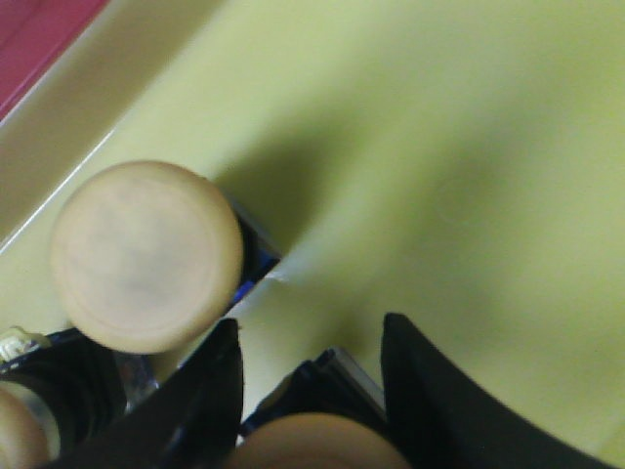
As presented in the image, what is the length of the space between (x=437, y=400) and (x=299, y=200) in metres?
0.101

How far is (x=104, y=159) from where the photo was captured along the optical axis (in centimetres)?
17.2

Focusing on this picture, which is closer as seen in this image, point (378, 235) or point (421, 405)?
point (421, 405)

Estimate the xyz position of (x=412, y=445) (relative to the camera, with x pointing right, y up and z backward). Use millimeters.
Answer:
(20, -43, -93)

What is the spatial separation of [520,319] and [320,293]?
0.229 ft

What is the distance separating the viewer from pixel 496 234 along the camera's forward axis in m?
0.168

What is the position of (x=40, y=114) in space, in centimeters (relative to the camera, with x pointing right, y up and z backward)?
(-8.3, 3.3, -14.9)

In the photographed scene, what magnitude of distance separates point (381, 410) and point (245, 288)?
0.051m

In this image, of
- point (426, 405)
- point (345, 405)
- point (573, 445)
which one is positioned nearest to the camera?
point (426, 405)

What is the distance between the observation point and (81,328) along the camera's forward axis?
0.096 metres

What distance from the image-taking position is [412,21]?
0.560 feet

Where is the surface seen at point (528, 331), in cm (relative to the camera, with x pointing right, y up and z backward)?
(7.6, -3.7, -16.7)

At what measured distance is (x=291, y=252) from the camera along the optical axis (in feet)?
0.557

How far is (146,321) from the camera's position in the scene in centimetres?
9.5

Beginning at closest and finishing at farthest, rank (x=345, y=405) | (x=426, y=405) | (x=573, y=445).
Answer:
1. (x=426, y=405)
2. (x=345, y=405)
3. (x=573, y=445)

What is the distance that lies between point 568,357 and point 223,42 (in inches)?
6.41

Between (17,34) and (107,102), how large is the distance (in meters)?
0.032

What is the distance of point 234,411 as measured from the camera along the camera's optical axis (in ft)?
0.336

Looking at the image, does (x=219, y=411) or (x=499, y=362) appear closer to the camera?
(x=219, y=411)

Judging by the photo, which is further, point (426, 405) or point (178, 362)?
point (178, 362)

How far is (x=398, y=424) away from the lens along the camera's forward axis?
0.103 meters

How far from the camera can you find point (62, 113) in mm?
155

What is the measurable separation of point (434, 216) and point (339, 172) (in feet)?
0.120
